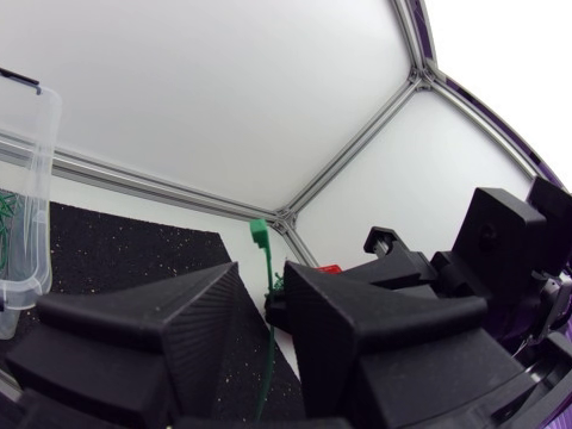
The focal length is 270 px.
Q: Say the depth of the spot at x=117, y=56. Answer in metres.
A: 0.324 metres from the camera.
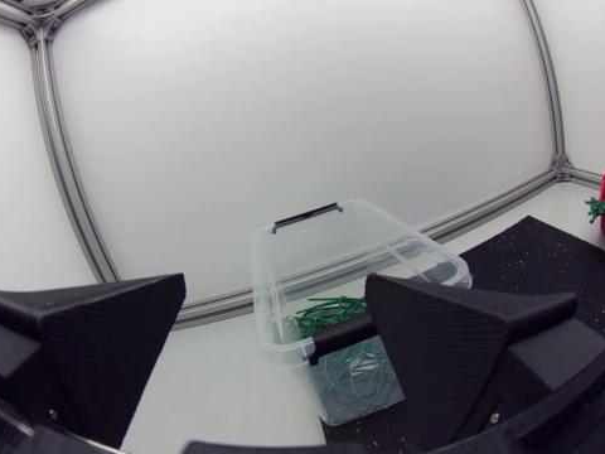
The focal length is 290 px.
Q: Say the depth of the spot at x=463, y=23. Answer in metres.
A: 0.500 metres from the camera.
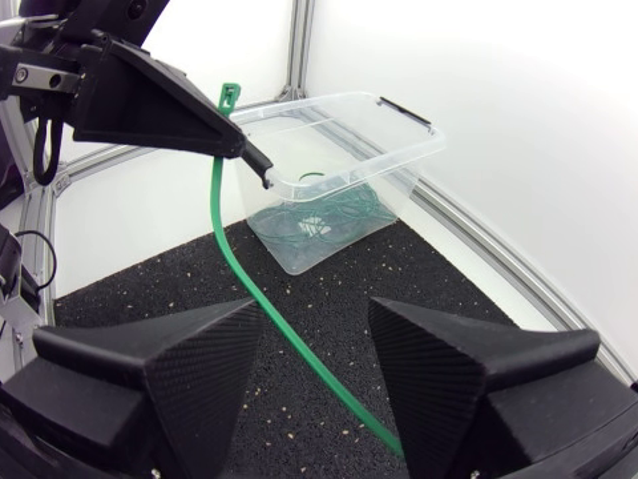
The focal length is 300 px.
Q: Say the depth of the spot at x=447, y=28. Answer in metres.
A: 0.404 metres from the camera.
